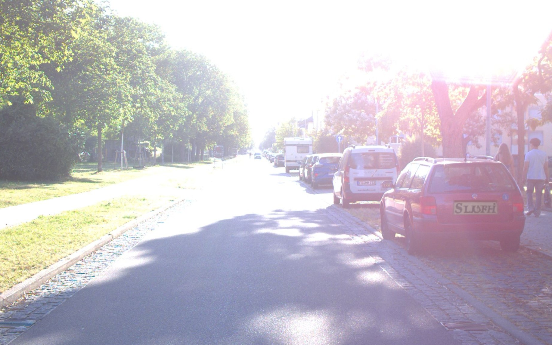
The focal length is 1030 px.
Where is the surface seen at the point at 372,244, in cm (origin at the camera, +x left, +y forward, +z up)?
(-170, 1813, -126)

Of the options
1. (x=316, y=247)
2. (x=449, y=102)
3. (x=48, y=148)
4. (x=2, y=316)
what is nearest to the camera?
(x=2, y=316)

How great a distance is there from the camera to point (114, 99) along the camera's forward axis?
4496 centimetres

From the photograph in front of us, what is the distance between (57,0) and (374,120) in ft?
131

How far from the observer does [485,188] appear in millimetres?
15251

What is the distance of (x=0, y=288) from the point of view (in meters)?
11.5

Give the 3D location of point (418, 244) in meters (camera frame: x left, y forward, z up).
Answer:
(-2.17, 15.69, -1.09)

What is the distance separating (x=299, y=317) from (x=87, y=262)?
5.75 metres

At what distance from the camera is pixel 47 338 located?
8.84 meters

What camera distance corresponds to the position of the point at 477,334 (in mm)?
9323

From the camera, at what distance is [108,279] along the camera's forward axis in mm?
12882

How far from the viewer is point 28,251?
1529 centimetres

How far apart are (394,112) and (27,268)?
138ft

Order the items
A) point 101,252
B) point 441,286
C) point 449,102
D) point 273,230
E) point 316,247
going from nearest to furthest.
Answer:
1. point 441,286
2. point 101,252
3. point 316,247
4. point 273,230
5. point 449,102

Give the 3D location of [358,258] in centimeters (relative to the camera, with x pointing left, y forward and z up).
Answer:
(-125, 1567, -129)

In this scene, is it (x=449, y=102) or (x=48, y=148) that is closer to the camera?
(x=48, y=148)

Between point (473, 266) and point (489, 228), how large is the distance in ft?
2.35

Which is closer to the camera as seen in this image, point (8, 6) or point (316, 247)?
point (316, 247)

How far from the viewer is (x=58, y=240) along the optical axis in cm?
1720

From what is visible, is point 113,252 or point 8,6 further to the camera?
point 8,6

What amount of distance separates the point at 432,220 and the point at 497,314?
15.7 feet

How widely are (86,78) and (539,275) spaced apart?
1313 inches

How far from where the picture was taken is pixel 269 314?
1007 cm
